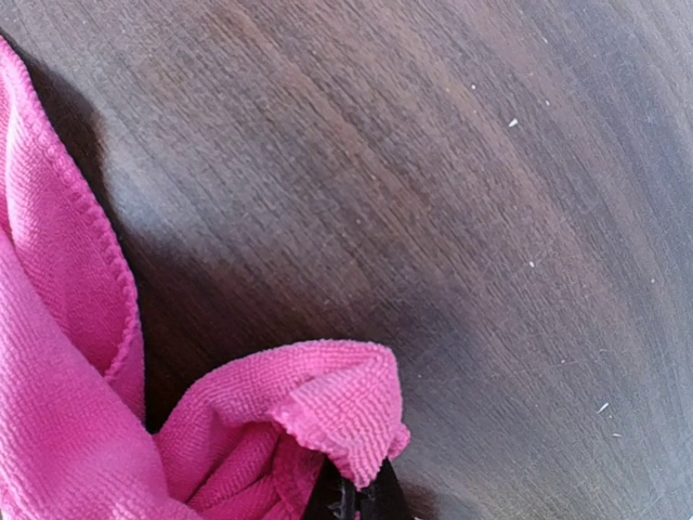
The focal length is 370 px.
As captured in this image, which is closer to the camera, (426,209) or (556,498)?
(426,209)

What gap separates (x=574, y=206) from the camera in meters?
0.090

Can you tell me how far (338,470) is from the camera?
0.073m

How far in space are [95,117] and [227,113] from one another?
0.037m

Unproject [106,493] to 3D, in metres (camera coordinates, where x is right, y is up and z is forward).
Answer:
(-0.040, -0.038, 0.042)

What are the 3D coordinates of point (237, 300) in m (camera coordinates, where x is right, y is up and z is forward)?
(-0.028, -0.011, 0.087)

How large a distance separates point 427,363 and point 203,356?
0.196 ft

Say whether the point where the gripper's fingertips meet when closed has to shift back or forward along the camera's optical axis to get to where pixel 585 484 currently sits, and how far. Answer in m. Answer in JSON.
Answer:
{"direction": "forward", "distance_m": 0.024}

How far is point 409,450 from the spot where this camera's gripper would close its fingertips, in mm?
19

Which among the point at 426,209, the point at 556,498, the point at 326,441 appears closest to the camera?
the point at 326,441

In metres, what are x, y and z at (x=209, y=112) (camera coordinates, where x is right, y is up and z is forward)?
(-0.033, 0.034, 0.077)

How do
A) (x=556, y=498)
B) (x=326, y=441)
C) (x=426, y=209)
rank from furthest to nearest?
(x=556, y=498)
(x=426, y=209)
(x=326, y=441)

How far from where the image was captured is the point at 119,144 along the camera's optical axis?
0.251 ft

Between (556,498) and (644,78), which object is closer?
(644,78)

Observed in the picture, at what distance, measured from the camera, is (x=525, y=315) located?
9.5cm

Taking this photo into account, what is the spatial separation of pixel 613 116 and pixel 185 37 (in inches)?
4.73

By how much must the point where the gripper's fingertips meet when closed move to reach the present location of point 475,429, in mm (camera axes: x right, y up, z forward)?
(37, 1, 10)

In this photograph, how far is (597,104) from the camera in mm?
84

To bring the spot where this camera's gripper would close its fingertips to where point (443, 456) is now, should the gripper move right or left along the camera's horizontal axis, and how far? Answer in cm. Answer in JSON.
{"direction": "right", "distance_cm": 2.8}

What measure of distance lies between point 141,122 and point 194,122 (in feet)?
0.048

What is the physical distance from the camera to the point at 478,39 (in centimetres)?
7.8

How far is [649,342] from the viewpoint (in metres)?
0.103

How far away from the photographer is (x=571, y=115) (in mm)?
84

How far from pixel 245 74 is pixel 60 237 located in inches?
2.29

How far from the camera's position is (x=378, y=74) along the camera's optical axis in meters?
0.079

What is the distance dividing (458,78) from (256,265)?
2.65 inches
